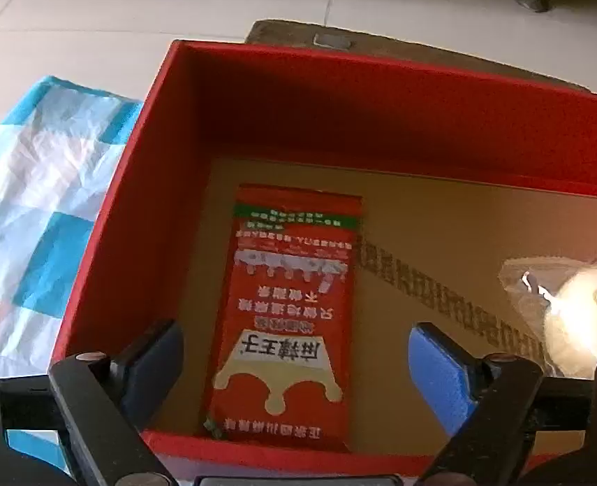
Find a red box and give the pixel. -> (412, 103)
Give the pixel coordinates of a red snack packet. -> (286, 312)
Estimate how far pixel (4, 166) lies from pixel (586, 227) in the physical scene. -> Approx. 0.341 metres.
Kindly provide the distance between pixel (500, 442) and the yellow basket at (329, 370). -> This photo doesn't show any yellow basket.
